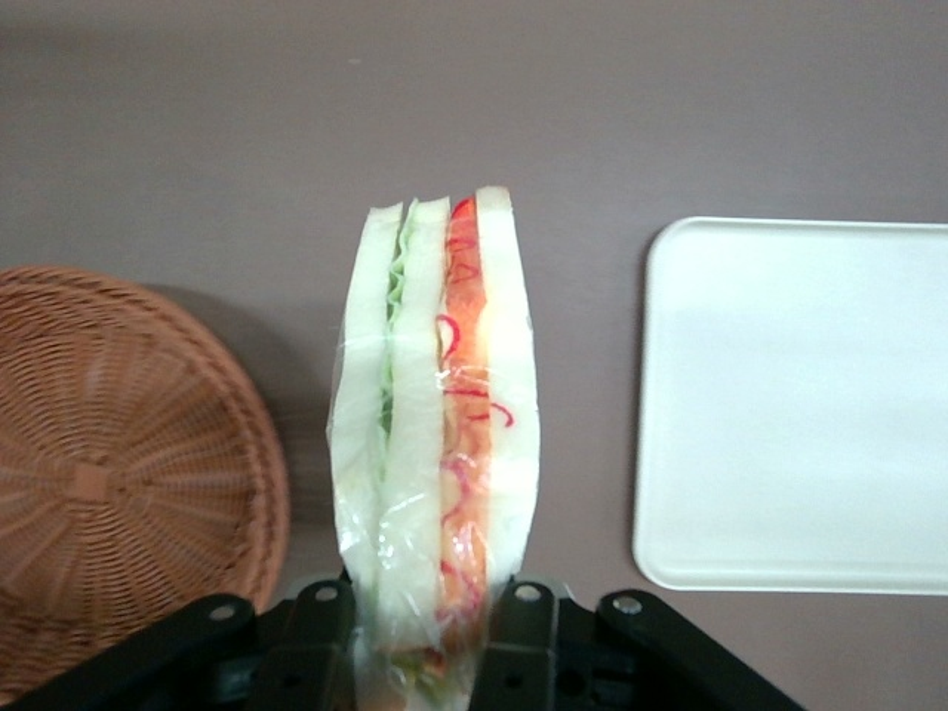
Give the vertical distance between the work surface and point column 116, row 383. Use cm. about 1.8 cm
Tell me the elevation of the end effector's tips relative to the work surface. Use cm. about 25.0 cm
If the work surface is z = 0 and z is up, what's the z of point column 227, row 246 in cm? about 0.0 cm
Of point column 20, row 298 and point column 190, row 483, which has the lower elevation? point column 190, row 483
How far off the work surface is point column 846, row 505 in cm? about 0.0 cm
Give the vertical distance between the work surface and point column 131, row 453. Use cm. about 1.8 cm
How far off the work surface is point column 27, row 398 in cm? about 1.8 cm
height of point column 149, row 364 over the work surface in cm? about 1.8 cm
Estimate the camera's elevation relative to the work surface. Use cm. about 40.9 cm
